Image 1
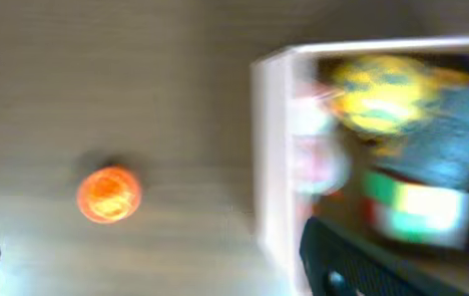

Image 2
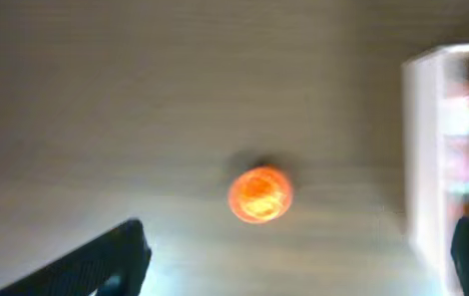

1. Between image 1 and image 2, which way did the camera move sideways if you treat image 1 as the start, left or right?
left
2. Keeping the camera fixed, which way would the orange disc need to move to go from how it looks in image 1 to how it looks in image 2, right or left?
right
